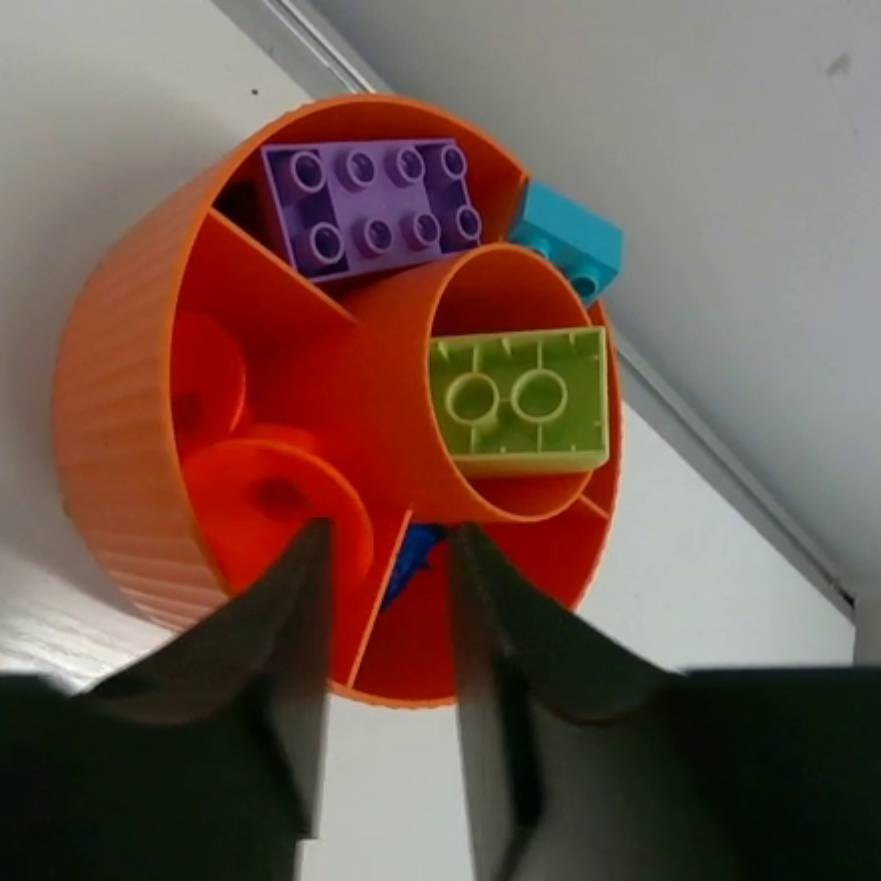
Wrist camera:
Which direction, right or left as seen in the image, should the purple studded brick located at (370, 206) be nudged to get it closer to the legos?
right
If a gripper meant to grasp the rightmost of the legos or the purple studded brick located at (370, 206) in the image slipped onto the other one, which did it end up grasping?
the purple studded brick
Which direction, right or left, would a camera pan that heads away from the round bright-orange plastic dish located at (110, 426)?
right
